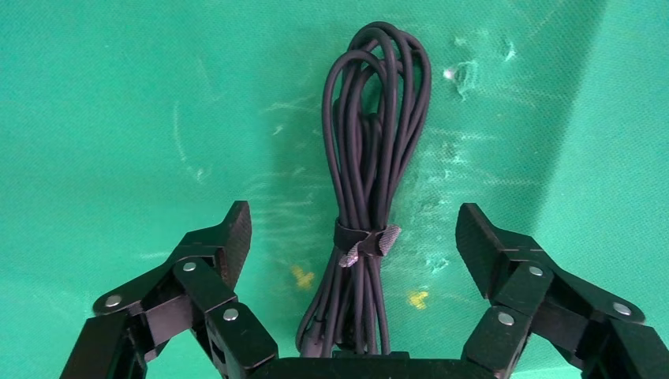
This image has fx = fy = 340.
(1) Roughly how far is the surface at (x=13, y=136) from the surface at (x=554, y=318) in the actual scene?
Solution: About 10.1 in, straight-line.
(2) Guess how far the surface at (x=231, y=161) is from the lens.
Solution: 6.8 in from the camera.
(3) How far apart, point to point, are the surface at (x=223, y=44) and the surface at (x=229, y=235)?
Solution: About 3.6 in, straight-line.
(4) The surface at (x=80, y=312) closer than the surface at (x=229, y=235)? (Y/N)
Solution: N
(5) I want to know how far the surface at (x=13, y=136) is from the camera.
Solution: Maybe 7.0 in.
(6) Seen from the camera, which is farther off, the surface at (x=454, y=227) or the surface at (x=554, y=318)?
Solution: The surface at (x=454, y=227), I'd say.
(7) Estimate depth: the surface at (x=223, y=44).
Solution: That's 6.2 in.
